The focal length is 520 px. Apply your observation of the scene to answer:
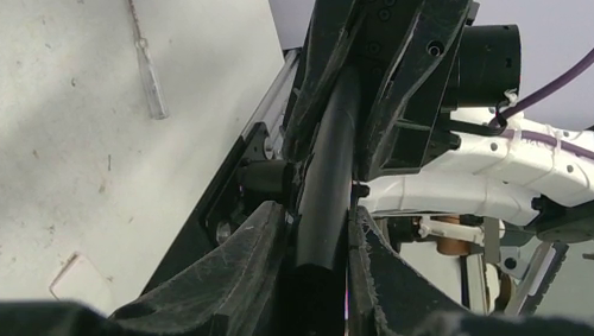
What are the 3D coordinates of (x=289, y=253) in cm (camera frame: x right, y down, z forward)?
(-0.1, 1.8, 11.0)

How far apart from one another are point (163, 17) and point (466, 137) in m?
0.297

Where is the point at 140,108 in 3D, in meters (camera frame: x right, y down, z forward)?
(-0.134, -0.051, 0.452)

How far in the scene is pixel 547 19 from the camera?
0.726 metres

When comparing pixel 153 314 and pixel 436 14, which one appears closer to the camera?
pixel 153 314

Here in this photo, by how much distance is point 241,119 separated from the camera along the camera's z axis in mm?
634

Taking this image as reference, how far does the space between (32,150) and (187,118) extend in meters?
0.189

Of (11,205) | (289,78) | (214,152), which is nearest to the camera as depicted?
(11,205)

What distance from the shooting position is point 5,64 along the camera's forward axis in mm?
327

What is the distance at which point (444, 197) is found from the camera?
1.704 ft

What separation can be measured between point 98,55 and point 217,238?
0.761ft

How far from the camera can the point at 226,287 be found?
0.282ft

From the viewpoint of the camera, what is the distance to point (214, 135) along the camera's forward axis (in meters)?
0.572

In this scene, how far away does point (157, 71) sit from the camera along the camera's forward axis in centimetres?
47.5

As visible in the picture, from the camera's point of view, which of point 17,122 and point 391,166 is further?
point 17,122

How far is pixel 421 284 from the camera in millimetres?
84

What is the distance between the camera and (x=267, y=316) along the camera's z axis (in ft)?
0.236

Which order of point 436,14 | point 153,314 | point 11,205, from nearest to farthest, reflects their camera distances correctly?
point 153,314 → point 436,14 → point 11,205

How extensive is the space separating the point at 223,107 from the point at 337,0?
0.364m

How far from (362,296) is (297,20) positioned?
760 millimetres

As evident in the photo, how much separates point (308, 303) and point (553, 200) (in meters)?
0.463

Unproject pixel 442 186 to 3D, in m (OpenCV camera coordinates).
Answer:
(0.149, 0.019, 0.516)

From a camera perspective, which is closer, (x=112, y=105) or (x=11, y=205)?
(x=11, y=205)
